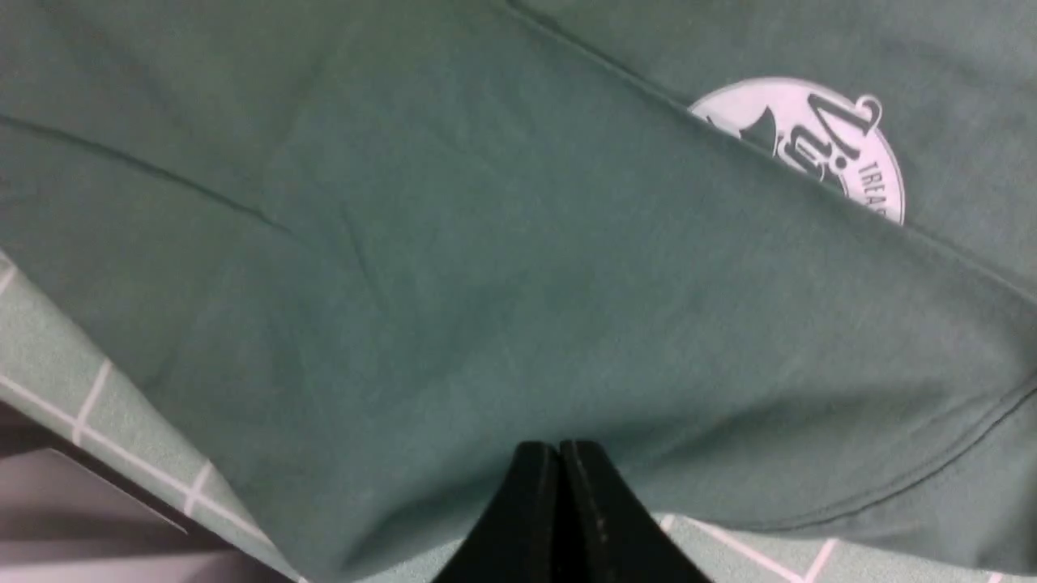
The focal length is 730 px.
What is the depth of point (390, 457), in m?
0.253
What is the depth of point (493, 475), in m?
0.250
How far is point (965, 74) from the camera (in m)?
0.226
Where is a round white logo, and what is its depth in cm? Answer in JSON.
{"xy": [790, 116], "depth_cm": 23.2}
